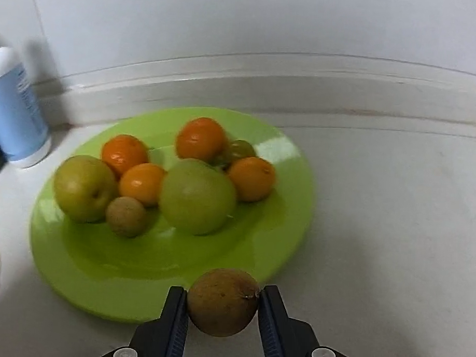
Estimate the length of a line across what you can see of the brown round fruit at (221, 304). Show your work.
Physical size ≈ 2.6 cm
Opposite edges: (215, 337), (229, 268)
Size in the image = √((229 − 215)² + (337 − 268)²) = 70 px
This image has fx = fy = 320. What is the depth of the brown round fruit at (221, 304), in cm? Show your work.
Distance = focal length × physical size ÷ size in the image = 320 × 2.6 ÷ 70 = 11.9 cm
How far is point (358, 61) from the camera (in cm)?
29.2
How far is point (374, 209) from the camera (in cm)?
22.9
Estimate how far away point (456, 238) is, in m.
0.200
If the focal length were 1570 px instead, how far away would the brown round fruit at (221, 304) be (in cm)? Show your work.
Distance = focal length × physical size ÷ size in the image = 1570 × 2.6 ÷ 70 = 58.3 cm
